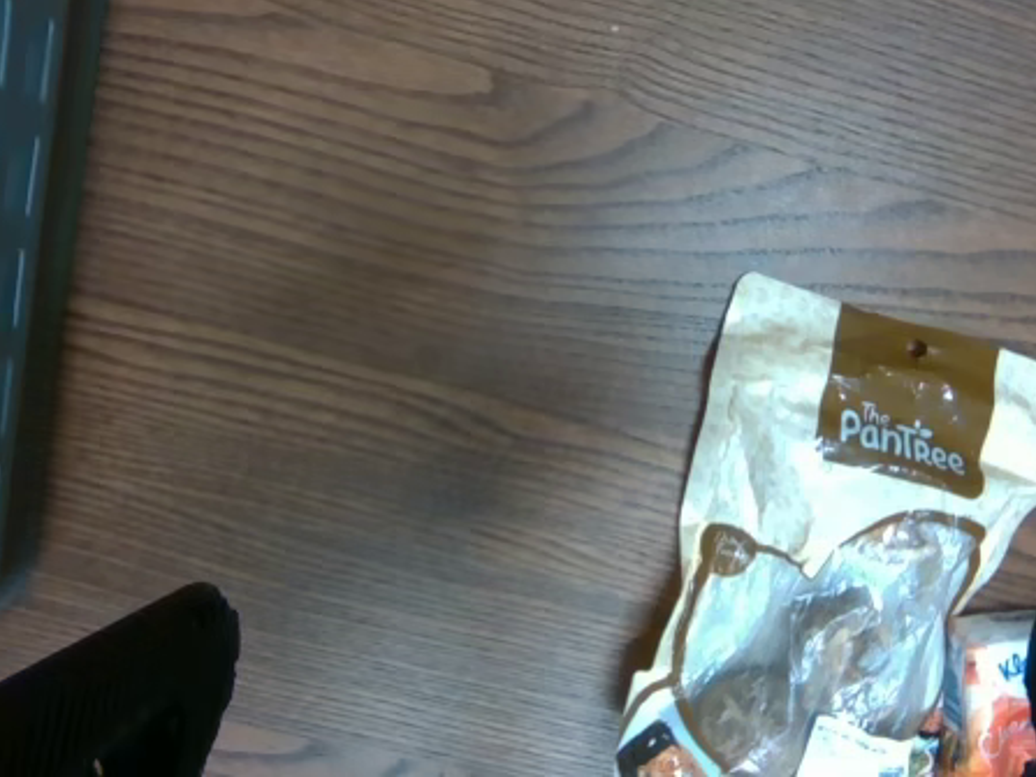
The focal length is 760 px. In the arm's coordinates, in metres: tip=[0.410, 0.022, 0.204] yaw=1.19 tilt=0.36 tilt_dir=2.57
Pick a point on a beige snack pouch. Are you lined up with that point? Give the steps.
Beige snack pouch: at (888, 437)
Spot straight below the gripper: (579, 392)
Offset right in the image ~ 0.119 m
Offset up in the image ~ -0.014 m
Image right, in the arm's axes = (cos(yaw), sin(yaw)) = (cos(1.19), sin(1.19)) = (0.372, 0.928)
Image up, in the arm's axes = (-sin(yaw), cos(yaw)) = (-0.928, 0.372)
Move = offset right * image right + offset up * image up = 0.119 * (0.372, 0.928) + (-0.014) * (-0.928, 0.372) = (0.057, 0.105) m
Target = tip + move = (0.410, 0.022) + (0.057, 0.105) = (0.467, 0.127) m
Length of the move = sqrt(0.057**2 + 0.105**2) = 0.119 m
Lined up (within 0.02 m)? 0.119 >= 0.02, so no
